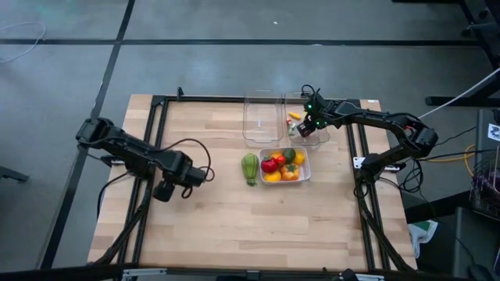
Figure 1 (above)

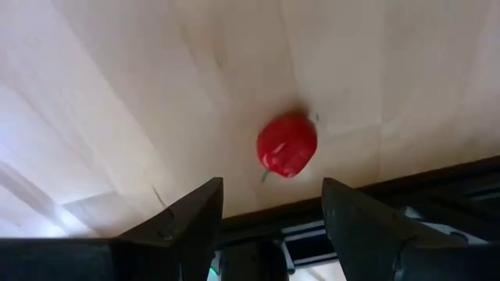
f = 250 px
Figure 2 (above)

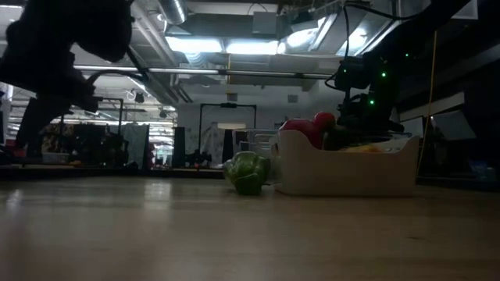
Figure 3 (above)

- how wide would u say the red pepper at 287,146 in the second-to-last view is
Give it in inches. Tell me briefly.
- Maybe 1.4 inches.
